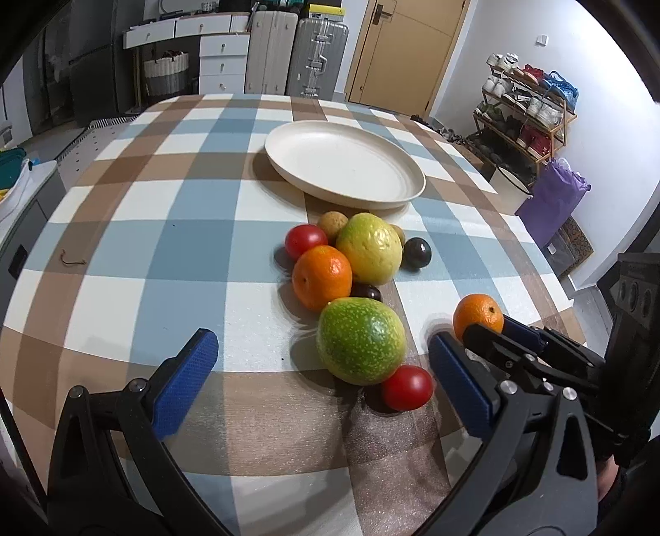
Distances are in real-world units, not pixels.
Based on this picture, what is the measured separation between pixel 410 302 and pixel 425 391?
8.4 cm

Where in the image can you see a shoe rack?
(524, 111)

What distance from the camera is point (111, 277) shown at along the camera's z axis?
14.8 cm

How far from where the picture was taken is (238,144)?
0.30 m

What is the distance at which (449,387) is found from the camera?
8.2cm

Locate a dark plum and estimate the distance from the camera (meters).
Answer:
(417, 254), 0.207 meters

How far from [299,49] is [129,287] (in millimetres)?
1843

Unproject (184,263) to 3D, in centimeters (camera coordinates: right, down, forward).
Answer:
(-10.5, 0.4, 17.3)

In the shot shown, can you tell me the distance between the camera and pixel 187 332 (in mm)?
142

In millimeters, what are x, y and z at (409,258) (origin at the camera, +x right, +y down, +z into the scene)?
(75, 0, 210)

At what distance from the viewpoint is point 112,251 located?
16.1 cm

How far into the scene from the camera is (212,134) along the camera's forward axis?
31.4 cm

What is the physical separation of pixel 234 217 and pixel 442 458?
25.2 centimetres

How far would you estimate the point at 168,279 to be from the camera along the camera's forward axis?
0.16 metres

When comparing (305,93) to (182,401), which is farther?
(305,93)

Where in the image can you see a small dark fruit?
(367, 293)

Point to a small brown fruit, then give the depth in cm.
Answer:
(332, 223), 19.8 cm

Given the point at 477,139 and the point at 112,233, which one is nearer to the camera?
the point at 112,233

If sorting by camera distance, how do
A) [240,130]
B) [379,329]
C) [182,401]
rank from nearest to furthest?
[182,401], [379,329], [240,130]

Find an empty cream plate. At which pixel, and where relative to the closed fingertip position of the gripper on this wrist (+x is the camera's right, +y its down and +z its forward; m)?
(342, 165), offset (0.026, -0.151, 0.173)

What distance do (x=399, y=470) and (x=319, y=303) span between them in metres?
0.12

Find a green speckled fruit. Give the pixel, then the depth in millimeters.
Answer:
(361,340), 116 millimeters

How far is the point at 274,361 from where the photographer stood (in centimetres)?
14.4
